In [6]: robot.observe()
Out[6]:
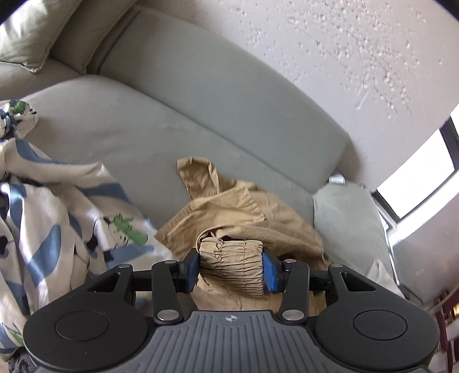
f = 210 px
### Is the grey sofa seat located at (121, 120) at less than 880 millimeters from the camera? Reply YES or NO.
YES.

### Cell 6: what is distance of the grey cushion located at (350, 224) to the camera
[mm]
Approximately 561 millimeters.

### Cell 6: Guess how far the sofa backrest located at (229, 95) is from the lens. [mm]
Approximately 568 millimeters.

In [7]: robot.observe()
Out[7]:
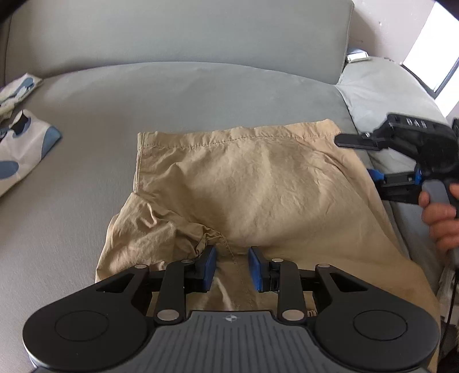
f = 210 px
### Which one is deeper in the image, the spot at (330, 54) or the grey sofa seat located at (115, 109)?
The spot at (330, 54).

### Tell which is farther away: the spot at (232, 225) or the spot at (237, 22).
The spot at (237, 22).

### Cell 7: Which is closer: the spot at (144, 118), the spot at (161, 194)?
The spot at (161, 194).

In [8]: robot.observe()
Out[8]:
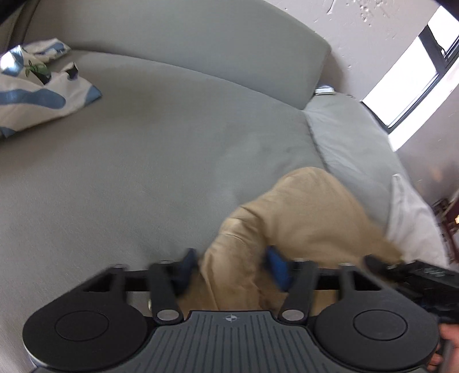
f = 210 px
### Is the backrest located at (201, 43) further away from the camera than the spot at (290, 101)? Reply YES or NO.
NO.

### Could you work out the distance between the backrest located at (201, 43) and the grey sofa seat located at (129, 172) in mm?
Approximately 392 millimeters.

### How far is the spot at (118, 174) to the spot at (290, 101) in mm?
Approximately 504 millimeters.

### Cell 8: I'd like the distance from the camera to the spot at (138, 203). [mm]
Approximately 167 millimeters.

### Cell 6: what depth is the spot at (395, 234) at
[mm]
Approximately 1025 millimeters.

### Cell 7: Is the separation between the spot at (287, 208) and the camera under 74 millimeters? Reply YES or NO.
NO.

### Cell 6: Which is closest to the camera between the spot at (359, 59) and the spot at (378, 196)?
The spot at (359, 59).

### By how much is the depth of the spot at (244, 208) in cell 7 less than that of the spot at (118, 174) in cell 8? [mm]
23 millimeters.

